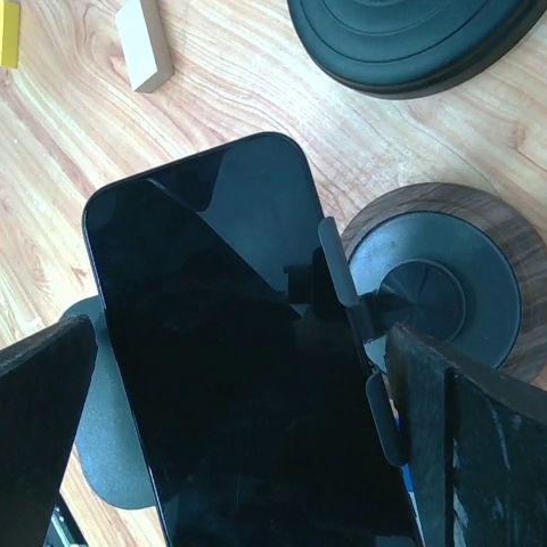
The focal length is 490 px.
Lateral shift needed to align the end effector with the black phone located at (213, 285)?
left by 7 mm
Depth to the black phone located at (213, 285), please.
140 mm
